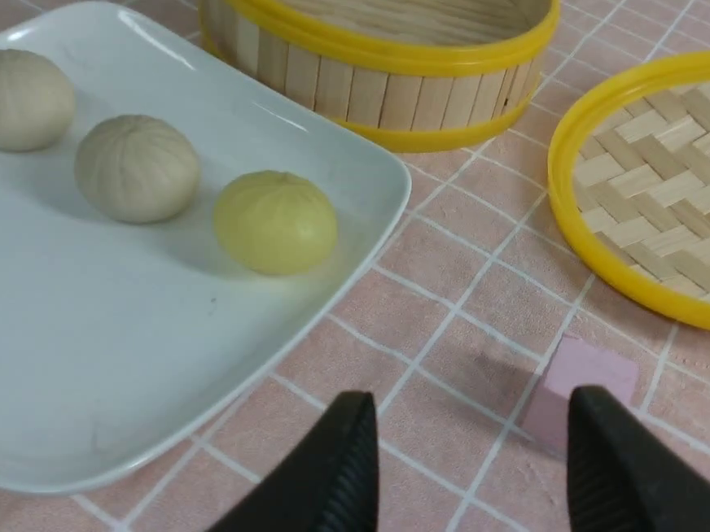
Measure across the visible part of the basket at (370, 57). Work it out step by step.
Physical size ~ 20.0 cm
Opposite edges: (208, 49), (544, 49)
Size in the image = 544 - 208 = 336 px
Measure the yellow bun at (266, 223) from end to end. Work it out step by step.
Physical size ~ 5.3 cm
Opposite edges: (213, 223), (337, 223)
Size in the image = 337 - 213 = 124 px
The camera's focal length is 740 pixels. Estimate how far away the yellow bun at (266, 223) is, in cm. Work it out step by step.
Depth = focal length * physical size / size in the image = 740 * 5.3 / 124 = 31.6 cm
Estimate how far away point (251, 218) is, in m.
0.314
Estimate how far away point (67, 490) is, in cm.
23.3
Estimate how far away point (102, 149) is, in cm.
32.4
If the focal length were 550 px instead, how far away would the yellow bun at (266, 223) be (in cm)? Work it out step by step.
Depth = focal length * physical size / size in the image = 550 * 5.3 / 124 = 23.5 cm
